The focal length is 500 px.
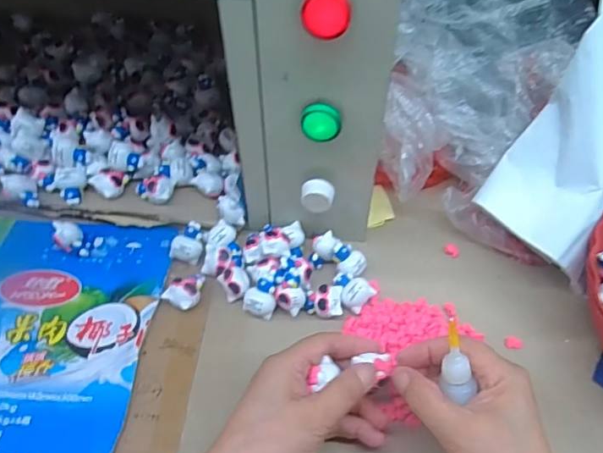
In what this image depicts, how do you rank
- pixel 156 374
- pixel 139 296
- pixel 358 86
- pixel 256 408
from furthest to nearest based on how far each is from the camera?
pixel 139 296 > pixel 156 374 > pixel 358 86 > pixel 256 408

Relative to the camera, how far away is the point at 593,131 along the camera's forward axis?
15.03 inches

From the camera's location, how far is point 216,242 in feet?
1.403

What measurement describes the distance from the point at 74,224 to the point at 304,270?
0.200 m

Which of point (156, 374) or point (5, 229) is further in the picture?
point (5, 229)

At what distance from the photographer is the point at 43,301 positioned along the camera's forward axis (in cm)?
41.3

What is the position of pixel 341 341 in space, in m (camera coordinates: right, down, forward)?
(0.027, 0.077, 0.328)

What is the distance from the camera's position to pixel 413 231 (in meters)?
0.461

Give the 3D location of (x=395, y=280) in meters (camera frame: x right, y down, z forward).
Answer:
(0.082, 0.047, 0.425)

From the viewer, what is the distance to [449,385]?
0.295 metres

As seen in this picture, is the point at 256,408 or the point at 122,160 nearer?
the point at 256,408

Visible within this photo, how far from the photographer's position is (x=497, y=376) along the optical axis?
0.283 m

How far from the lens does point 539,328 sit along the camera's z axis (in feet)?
1.299

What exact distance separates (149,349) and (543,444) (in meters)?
0.278

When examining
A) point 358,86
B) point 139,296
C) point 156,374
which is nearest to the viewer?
point 358,86

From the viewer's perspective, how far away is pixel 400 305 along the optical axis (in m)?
0.405

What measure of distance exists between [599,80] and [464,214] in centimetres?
15.0

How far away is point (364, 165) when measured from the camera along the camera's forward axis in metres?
0.383

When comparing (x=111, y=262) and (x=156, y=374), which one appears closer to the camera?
(x=156, y=374)

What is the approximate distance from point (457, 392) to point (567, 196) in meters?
0.203

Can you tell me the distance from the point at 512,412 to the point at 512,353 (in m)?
0.122

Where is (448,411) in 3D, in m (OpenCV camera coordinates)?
(0.086, 0.107, 0.282)

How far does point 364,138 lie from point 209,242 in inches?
6.40
